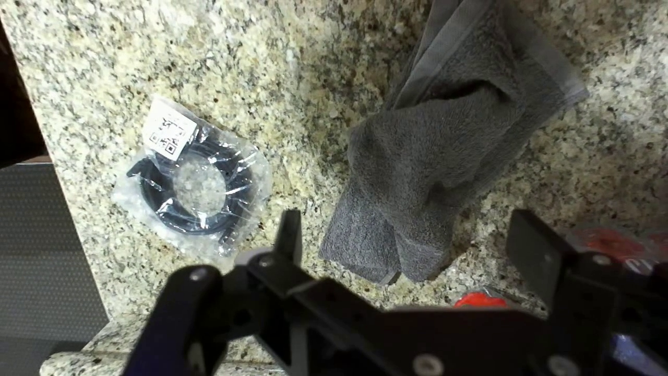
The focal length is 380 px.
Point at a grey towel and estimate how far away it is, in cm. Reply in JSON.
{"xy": [488, 82], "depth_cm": 31.1}
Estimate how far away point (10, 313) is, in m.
1.864
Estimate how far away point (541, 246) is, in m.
0.135
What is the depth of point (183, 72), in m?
0.420
